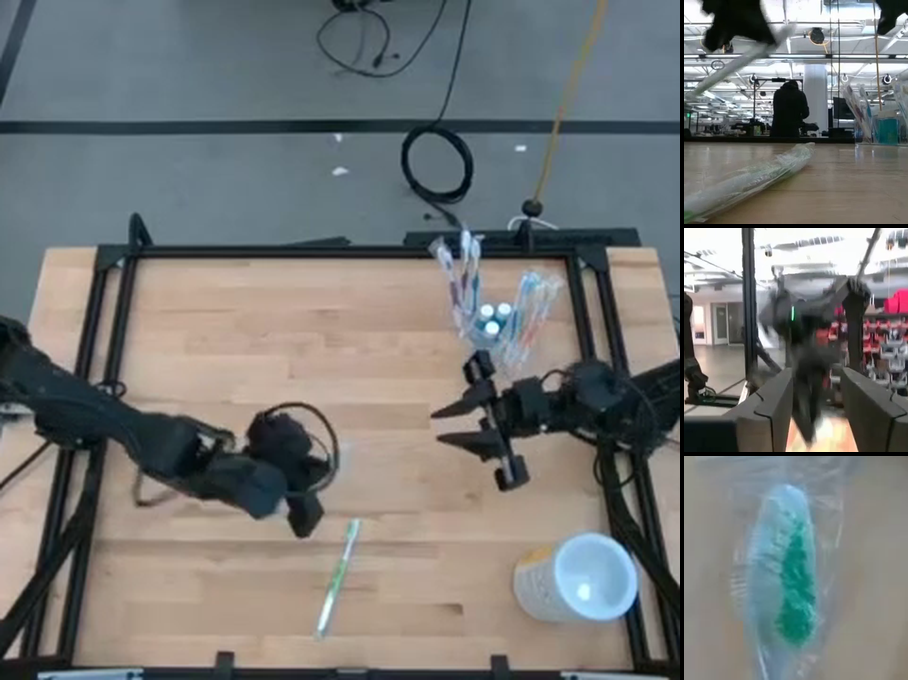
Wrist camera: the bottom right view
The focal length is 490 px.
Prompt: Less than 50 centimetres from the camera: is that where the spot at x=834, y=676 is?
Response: Yes

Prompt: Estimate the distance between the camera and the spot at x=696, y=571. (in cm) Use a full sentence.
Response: Relative to the camera, the spot at x=696, y=571 sits at a depth of 30.8 centimetres.

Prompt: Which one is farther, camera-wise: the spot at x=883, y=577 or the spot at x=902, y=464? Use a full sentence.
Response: Between the spot at x=883, y=577 and the spot at x=902, y=464, the one lying at greater depth is the spot at x=902, y=464.

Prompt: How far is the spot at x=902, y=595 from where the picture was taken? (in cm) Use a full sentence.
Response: Looking through the camera, the spot at x=902, y=595 is about 37.1 centimetres away.

